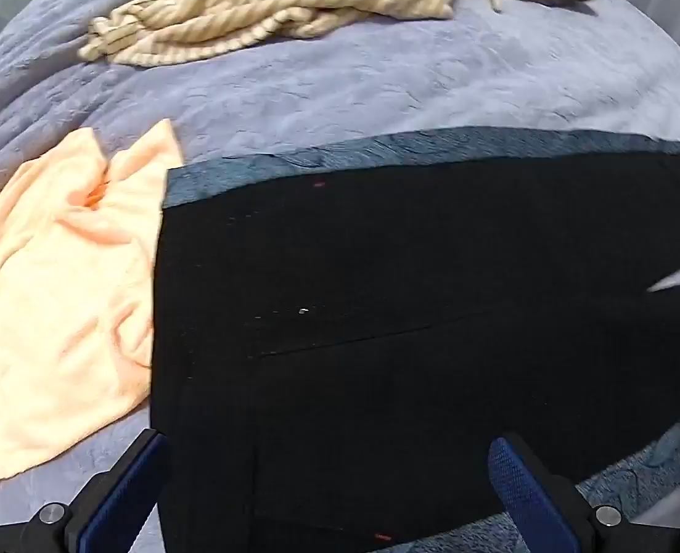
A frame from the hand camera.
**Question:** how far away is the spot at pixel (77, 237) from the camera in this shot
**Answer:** 326 mm

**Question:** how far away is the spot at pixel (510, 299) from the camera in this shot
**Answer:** 252 mm

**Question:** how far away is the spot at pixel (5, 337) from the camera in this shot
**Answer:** 282 mm

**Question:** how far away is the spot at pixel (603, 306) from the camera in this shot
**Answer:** 244 mm

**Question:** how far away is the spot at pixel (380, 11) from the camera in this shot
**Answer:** 467 mm

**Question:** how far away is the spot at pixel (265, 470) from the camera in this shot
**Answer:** 213 mm

